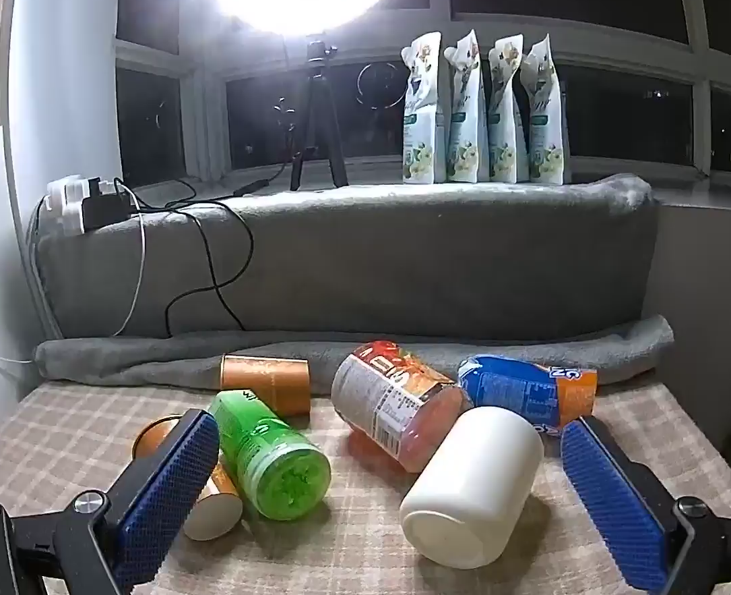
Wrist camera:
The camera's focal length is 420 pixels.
> Which has the lower depth value, point [208, 104] or point [338, 376]? Tell me briefly.
point [338, 376]
> Between point [460, 415] and point [286, 333], which is further from where the shot was taken? Tell me briefly.
Point [286, 333] is farther.
> What distance separates point [59, 418] from point [659, 515] in cm? Tell me briefly.
roughly 53.9 cm
> Find the depth of point [659, 515]. (Unit: cm) Tell me briefly.
The depth is 5.6 cm.
